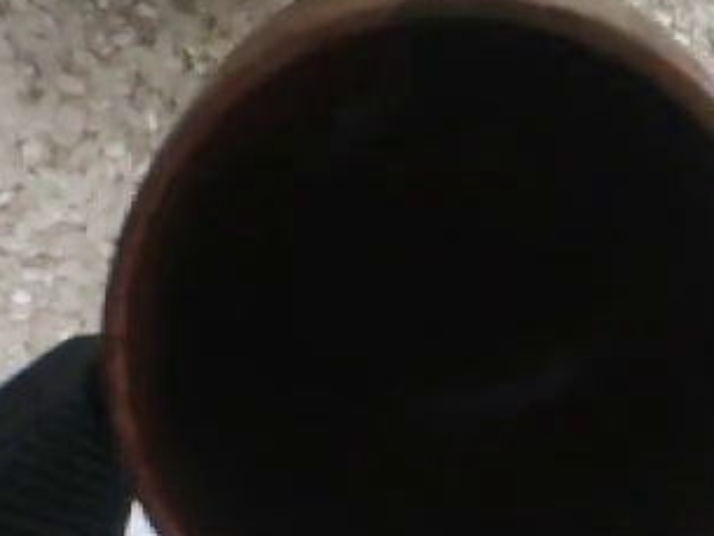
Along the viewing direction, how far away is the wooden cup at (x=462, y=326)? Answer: approximately 16.5 centimeters
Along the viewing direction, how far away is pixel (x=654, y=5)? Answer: approximately 22.8 centimeters
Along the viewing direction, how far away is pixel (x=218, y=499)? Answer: approximately 12.9 centimeters
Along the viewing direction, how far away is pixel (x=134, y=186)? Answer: approximately 20.2 centimeters
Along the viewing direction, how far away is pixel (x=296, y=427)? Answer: approximately 15.0 centimeters
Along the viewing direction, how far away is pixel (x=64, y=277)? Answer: approximately 19.8 centimeters
